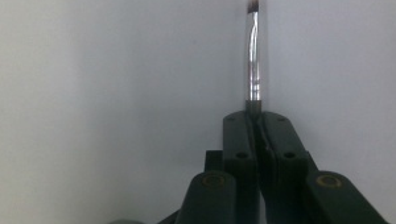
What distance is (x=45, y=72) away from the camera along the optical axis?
11.8 cm

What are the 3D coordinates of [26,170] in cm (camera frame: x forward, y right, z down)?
(12.6, -7.0, 2.4)

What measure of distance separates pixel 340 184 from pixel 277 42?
0.189ft

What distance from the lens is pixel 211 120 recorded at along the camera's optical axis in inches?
4.35

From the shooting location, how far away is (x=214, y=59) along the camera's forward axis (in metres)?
0.107

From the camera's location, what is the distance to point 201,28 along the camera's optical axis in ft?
0.349

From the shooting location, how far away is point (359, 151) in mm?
103

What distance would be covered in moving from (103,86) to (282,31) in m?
0.071

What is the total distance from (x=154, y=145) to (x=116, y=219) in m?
0.036

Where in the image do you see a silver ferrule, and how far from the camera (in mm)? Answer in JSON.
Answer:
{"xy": [252, 59], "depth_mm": 105}

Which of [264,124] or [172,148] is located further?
[172,148]

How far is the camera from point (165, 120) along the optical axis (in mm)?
113

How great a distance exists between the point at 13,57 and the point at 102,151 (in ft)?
0.164

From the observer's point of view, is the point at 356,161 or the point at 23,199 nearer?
the point at 356,161

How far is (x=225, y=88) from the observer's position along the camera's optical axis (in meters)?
0.108

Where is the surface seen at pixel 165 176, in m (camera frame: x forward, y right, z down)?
(0.117, -0.013, 0.026)

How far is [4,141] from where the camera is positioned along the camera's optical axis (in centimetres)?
12.5
